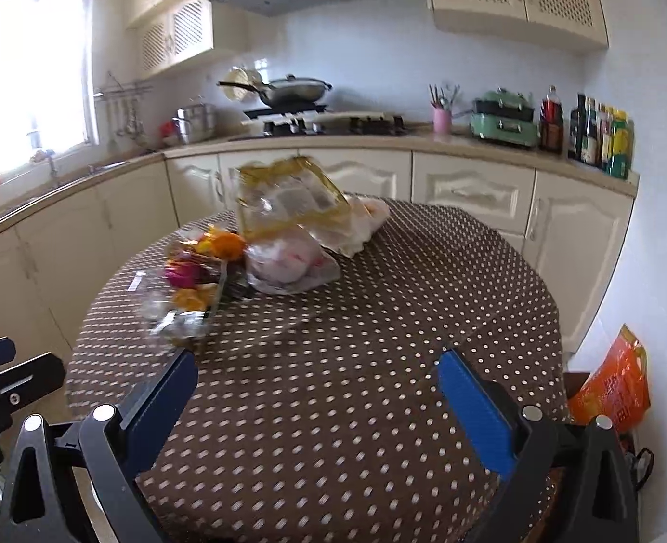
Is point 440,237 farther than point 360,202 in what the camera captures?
Yes

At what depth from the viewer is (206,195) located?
1305 mm

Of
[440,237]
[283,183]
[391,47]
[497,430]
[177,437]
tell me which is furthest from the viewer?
[391,47]

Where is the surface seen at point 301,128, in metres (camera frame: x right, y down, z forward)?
(-0.125, -0.572, 1.095)

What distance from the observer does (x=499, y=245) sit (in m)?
0.371

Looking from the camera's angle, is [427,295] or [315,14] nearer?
[427,295]

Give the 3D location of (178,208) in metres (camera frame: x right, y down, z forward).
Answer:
(-0.841, -0.342, 1.436)

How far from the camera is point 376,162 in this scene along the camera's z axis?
3.050 feet

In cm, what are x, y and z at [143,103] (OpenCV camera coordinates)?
(-130.4, -116.5, 150.4)

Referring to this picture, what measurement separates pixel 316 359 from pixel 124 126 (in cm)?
210.1

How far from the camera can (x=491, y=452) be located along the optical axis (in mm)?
71

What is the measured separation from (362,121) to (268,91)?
1.437ft

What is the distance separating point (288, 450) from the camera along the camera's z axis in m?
0.152

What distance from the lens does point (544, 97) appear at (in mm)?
941

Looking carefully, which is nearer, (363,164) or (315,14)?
(363,164)

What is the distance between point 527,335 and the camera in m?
0.220

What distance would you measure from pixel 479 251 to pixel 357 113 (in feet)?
2.869

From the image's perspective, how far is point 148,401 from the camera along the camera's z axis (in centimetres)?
7.4

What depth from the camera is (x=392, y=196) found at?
965mm

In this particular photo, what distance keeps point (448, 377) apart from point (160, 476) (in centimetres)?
17.3

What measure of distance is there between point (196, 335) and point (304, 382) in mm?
95

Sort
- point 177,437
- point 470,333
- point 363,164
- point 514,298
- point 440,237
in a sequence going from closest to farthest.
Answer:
1. point 177,437
2. point 470,333
3. point 514,298
4. point 440,237
5. point 363,164

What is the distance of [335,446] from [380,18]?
5.442ft
